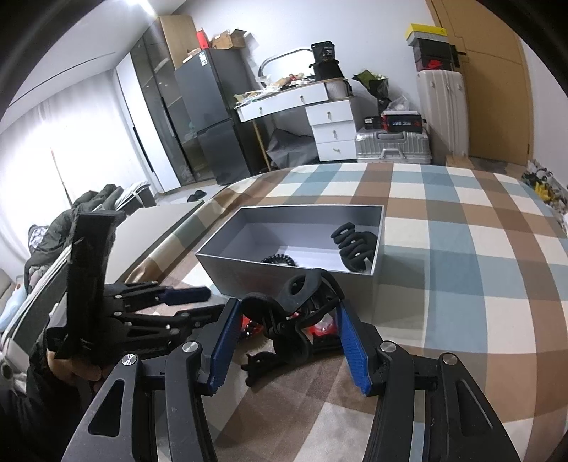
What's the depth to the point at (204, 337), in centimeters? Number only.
8.2
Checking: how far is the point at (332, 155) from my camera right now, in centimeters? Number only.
157.6
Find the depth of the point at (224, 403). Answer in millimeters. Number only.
146
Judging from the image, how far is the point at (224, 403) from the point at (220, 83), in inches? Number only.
83.1
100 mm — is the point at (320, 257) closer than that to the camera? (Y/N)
N
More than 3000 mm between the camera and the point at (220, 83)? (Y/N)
N
